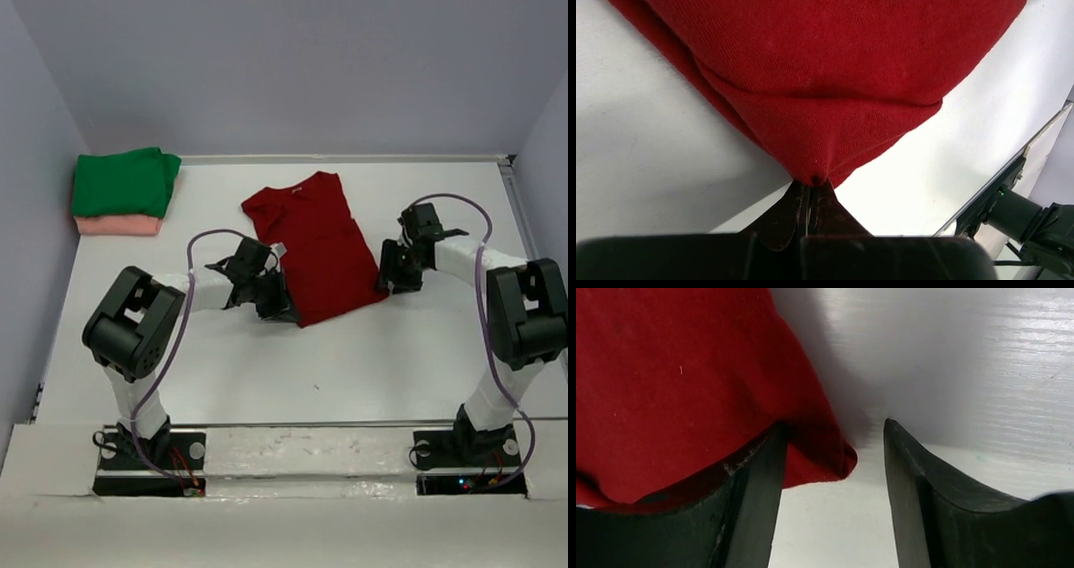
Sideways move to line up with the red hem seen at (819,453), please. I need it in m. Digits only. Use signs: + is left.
0.007
